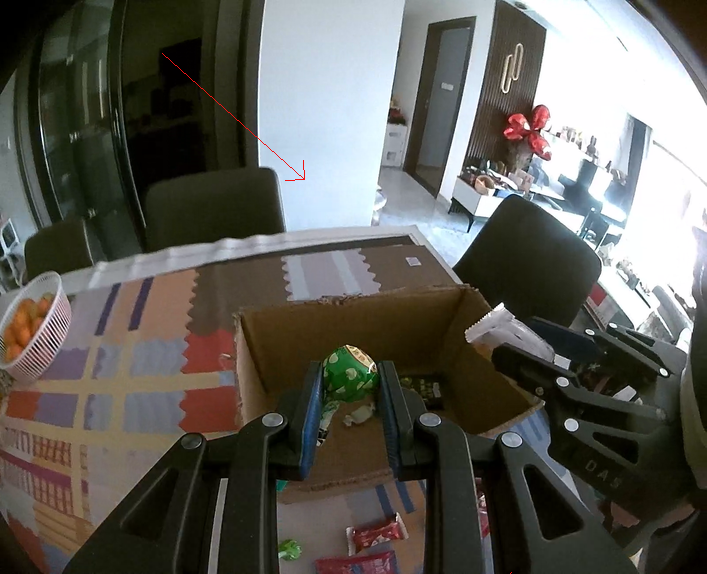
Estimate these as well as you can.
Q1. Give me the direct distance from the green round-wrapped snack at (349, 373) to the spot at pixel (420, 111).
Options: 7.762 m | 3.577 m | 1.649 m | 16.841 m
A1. 3.577 m

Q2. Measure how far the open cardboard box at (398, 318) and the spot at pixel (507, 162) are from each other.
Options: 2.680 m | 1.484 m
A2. 2.680 m

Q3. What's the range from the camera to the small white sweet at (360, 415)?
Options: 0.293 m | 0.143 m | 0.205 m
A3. 0.293 m

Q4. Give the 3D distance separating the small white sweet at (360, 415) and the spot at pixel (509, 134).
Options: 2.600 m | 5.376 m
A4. 2.600 m

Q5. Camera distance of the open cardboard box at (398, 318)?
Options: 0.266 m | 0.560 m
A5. 0.266 m

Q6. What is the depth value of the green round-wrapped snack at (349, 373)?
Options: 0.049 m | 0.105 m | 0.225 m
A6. 0.105 m

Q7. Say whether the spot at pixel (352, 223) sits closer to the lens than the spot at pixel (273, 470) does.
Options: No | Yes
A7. No

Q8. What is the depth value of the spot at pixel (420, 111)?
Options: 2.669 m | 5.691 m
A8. 2.669 m

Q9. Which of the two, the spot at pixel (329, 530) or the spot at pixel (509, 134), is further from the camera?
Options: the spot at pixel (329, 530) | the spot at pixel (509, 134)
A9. the spot at pixel (509, 134)

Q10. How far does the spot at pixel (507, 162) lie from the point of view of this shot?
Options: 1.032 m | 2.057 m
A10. 2.057 m

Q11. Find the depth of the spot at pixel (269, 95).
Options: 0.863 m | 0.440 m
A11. 0.863 m

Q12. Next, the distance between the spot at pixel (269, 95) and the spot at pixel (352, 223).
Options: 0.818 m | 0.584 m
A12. 0.818 m

